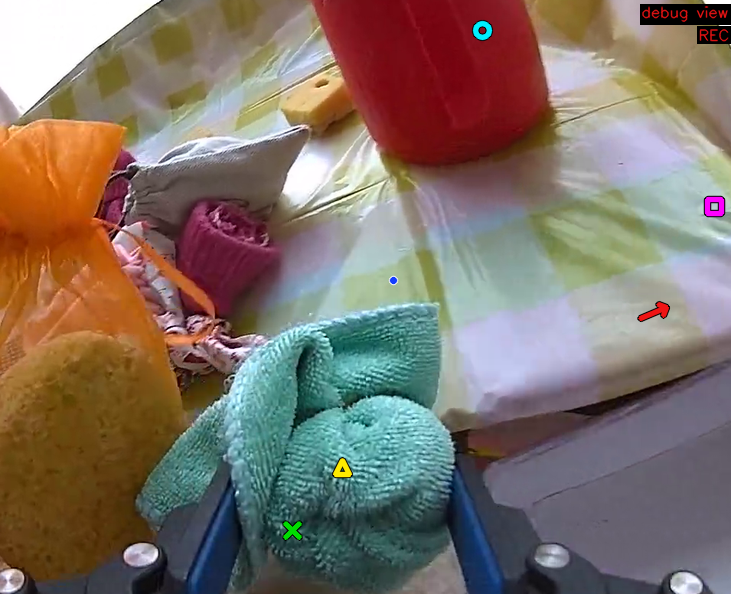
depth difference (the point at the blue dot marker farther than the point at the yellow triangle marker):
157 millimeters
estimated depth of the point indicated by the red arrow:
183 millimeters
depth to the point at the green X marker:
96 millimeters
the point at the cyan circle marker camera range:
218 millimeters
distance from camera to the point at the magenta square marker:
197 millimeters
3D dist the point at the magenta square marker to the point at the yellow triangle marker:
231 millimeters
